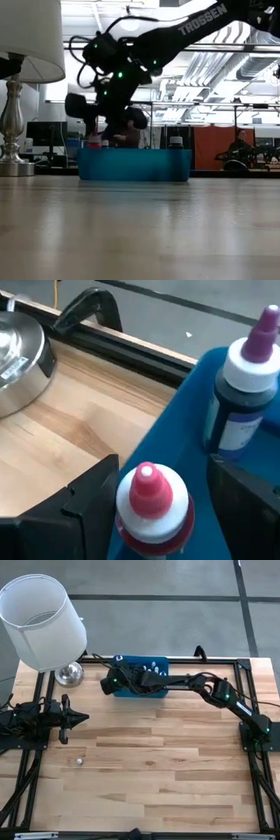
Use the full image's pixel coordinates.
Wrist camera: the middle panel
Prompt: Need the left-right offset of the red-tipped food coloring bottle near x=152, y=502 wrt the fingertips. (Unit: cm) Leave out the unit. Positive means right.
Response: -0.7

